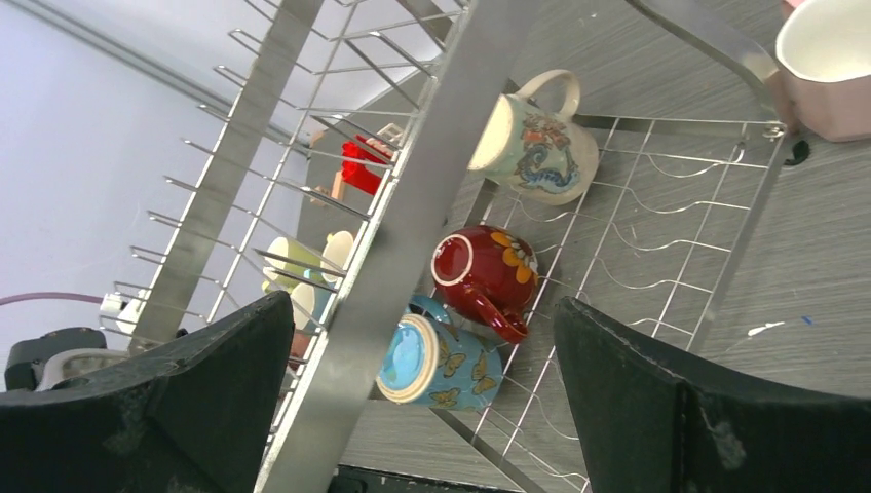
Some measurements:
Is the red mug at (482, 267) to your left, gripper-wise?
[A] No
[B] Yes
A
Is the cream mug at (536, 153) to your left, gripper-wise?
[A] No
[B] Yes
A
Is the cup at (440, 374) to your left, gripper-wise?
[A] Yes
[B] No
B
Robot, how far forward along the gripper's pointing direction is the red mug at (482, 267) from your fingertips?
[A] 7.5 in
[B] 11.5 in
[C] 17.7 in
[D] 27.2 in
A
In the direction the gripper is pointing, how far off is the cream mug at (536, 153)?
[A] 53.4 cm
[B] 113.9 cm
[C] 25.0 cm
C
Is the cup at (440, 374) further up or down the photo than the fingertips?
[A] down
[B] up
A
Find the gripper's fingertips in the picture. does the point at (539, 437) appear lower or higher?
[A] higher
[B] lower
B
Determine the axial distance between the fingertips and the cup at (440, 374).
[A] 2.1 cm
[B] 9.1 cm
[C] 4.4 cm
B
